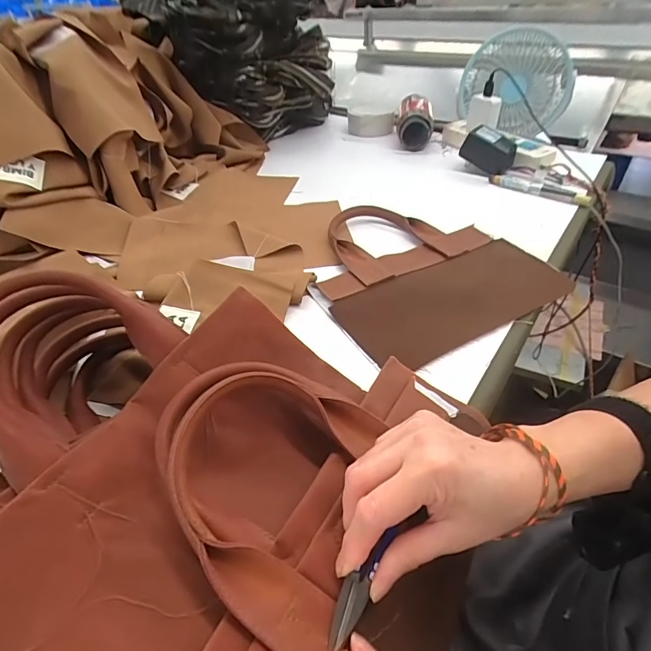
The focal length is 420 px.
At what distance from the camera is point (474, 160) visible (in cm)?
63.8

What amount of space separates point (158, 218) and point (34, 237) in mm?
143

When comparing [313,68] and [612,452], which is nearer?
[612,452]

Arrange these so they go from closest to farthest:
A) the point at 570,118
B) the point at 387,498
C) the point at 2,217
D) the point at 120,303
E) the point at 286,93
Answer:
the point at 387,498
the point at 120,303
the point at 2,217
the point at 286,93
the point at 570,118

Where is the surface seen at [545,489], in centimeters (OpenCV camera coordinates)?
(12.5, 9.3, 23.9)

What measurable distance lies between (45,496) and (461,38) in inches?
47.14

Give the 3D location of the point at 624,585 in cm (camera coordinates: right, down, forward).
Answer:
(20.3, 17.7, 28.6)

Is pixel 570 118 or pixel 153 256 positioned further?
pixel 570 118

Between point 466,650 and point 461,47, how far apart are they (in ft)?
3.860

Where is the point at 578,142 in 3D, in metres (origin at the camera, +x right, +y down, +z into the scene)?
(0.472, -0.341, 0.784)

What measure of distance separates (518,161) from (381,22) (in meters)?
0.570

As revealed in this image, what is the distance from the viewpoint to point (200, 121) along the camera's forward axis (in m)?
0.704

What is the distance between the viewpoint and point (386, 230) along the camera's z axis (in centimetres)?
57.2

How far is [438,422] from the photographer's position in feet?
0.869

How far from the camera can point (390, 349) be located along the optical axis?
1.276ft

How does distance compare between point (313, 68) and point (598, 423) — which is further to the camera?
point (313, 68)

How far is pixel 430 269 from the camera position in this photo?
473 millimetres

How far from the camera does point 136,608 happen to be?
9.29 inches

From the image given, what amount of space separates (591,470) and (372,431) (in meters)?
0.135

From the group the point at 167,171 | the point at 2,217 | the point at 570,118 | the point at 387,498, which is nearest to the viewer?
the point at 387,498

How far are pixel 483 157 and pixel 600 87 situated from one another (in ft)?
1.351

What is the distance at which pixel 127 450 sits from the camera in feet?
0.927

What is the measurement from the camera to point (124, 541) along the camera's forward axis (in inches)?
10.11
